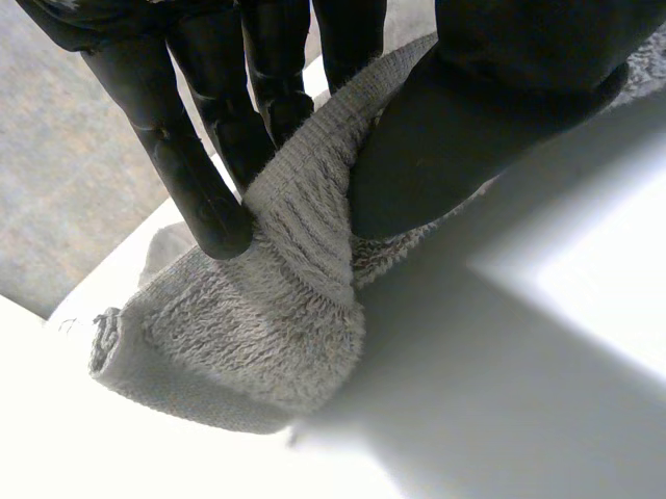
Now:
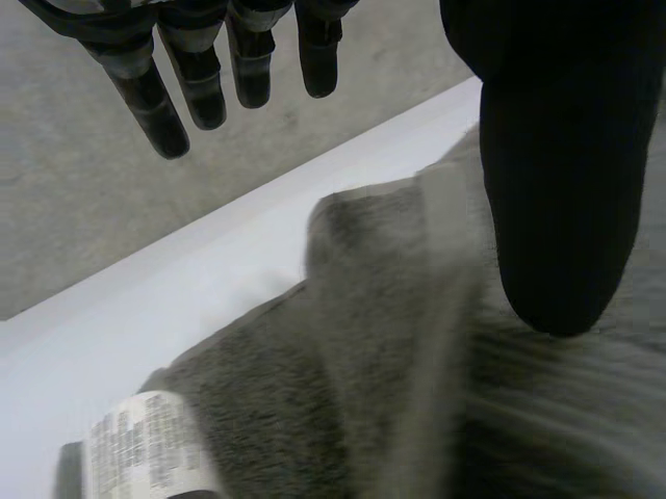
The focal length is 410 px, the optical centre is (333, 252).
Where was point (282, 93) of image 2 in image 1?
out of view
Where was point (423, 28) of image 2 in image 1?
out of view
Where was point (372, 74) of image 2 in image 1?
out of view
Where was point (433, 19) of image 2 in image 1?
out of view
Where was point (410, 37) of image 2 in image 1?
out of view
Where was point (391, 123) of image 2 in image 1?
out of view
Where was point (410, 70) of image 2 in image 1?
out of view
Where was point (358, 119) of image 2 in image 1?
out of view
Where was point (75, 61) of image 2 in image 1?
out of view
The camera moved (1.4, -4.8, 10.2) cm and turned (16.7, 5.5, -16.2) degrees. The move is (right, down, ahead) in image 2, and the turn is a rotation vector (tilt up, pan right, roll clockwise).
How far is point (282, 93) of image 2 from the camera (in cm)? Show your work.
Match in image 1: out of view, so can't triangulate
Depth ≈ 62.0 cm
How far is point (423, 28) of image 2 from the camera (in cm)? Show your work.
Match in image 1: out of view, so can't triangulate
Depth ≈ 69.6 cm
